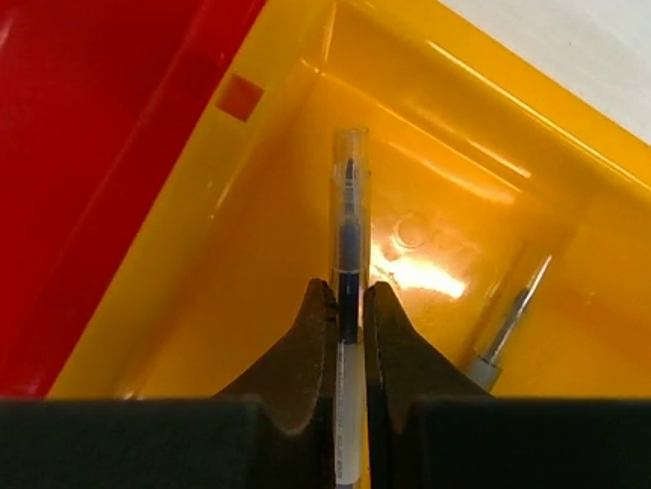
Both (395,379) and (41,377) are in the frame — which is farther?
(41,377)

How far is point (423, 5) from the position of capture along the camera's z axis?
11.0 centimetres

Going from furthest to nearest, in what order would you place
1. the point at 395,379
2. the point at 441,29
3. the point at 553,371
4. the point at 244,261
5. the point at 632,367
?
the point at 244,261
the point at 553,371
the point at 632,367
the point at 441,29
the point at 395,379

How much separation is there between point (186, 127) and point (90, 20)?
0.302 ft

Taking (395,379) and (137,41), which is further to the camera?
(137,41)

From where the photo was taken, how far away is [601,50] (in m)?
0.183

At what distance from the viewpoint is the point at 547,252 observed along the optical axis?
0.614 ft

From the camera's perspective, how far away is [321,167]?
0.185m

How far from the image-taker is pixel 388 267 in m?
0.189

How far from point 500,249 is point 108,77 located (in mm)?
133

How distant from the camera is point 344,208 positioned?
13.1cm

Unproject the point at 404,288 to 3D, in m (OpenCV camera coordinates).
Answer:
(0.025, 0.014, 0.190)

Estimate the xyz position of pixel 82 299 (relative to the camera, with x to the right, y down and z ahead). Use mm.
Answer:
(-46, 10, 116)

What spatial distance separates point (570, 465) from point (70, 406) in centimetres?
2.8

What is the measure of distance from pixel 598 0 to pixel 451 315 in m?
0.112

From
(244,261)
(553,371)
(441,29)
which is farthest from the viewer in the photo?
(244,261)

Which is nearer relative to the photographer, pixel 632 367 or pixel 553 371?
pixel 632 367

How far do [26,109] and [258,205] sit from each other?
7.5cm

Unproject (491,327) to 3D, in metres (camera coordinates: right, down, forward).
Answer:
(0.054, 0.027, 0.192)

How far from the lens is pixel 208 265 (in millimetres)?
188

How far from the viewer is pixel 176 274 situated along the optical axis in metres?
0.115

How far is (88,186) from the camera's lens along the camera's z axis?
0.609 ft
